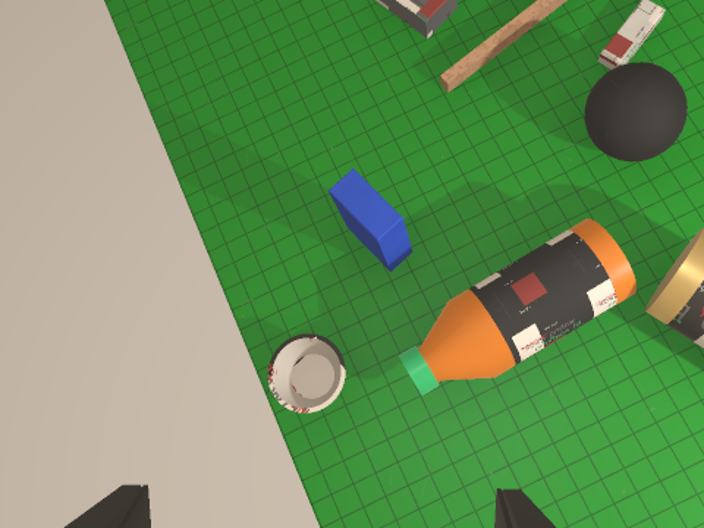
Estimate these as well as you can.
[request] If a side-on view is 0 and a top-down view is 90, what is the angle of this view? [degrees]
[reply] 72°
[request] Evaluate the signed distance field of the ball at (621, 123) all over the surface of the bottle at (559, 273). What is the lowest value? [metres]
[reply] 0.052 meters
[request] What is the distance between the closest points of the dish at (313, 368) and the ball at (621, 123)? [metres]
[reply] 0.225 meters
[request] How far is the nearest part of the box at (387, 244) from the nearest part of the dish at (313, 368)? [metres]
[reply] 0.065 meters
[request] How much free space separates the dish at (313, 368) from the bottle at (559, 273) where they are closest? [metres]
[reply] 0.037 meters
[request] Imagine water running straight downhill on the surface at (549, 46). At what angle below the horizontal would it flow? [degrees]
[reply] 0°
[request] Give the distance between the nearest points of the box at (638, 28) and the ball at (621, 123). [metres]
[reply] 0.020 meters
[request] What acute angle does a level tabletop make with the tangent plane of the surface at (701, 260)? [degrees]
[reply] 4°
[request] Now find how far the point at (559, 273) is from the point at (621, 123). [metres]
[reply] 0.109 meters
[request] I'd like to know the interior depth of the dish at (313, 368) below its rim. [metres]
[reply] 0.019 meters
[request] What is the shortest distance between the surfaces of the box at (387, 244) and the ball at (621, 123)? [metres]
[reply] 0.144 meters
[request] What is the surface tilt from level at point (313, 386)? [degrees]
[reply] 0°
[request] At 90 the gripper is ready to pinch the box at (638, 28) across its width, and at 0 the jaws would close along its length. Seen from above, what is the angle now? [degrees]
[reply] 52°
